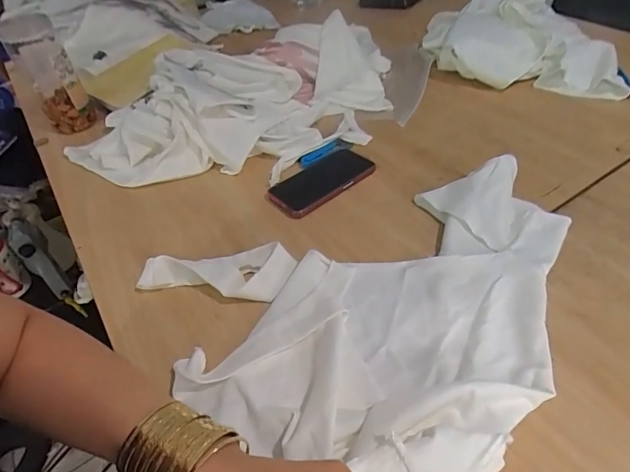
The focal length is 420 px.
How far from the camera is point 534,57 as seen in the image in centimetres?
77.6

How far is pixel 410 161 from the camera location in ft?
2.197

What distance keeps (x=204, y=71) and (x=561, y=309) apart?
687 mm

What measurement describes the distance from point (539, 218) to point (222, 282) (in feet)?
1.312

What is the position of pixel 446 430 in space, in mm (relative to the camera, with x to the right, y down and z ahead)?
(104, 154, 331)

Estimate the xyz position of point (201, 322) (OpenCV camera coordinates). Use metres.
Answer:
(-0.127, 0.098, 0.479)

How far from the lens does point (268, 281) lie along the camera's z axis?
1.645 ft

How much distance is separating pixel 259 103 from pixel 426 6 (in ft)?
2.051

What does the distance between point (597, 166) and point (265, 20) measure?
3.246 ft

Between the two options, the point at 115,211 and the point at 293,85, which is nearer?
the point at 115,211

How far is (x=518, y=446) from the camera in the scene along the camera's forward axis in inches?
14.04

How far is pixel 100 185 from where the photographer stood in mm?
708

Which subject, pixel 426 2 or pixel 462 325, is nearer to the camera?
pixel 462 325

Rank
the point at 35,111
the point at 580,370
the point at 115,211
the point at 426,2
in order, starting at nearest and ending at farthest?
the point at 580,370 → the point at 115,211 → the point at 35,111 → the point at 426,2

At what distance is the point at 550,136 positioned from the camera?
67.0 cm

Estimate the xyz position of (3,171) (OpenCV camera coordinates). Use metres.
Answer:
(-0.763, -0.158, 1.050)

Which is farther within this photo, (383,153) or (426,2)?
(426,2)

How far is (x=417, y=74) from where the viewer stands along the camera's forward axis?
847 millimetres

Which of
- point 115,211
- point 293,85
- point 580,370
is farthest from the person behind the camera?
point 293,85

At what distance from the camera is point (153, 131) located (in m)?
0.700

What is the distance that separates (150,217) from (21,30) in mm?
411

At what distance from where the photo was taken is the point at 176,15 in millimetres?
1122

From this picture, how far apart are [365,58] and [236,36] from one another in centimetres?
51.5
